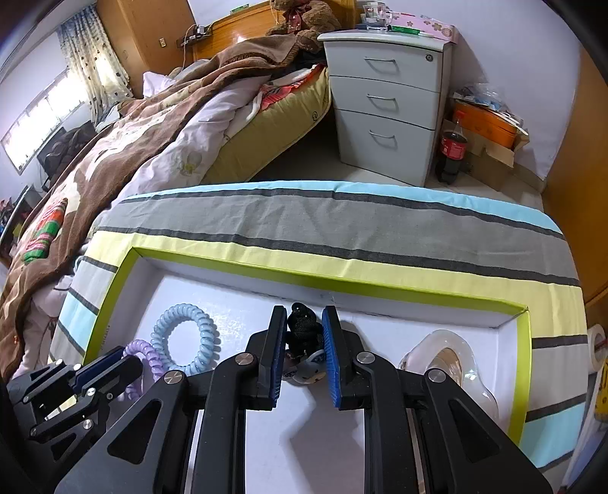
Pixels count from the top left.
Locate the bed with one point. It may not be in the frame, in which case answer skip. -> (148,124)
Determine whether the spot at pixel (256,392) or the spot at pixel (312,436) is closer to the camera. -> Between the spot at pixel (256,392) and the spot at pixel (312,436), the one closer to the camera is the spot at pixel (256,392).
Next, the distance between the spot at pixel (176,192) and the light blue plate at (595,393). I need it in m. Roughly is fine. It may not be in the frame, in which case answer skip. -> skip
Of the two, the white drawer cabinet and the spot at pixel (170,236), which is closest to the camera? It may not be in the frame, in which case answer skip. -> Between the white drawer cabinet and the spot at pixel (170,236), the one closer to the camera is the spot at pixel (170,236).
